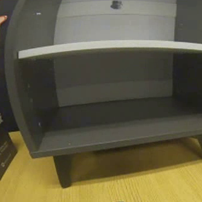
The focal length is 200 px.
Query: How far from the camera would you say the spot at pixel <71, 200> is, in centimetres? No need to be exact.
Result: 33 cm
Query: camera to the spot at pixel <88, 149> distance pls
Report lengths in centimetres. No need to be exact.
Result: 37 cm
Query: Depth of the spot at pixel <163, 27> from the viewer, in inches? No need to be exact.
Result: 23 in
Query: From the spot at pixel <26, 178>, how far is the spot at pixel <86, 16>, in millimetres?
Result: 520 mm
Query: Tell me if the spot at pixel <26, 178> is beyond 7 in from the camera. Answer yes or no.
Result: yes
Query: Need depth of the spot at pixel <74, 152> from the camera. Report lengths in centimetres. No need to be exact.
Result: 37 cm
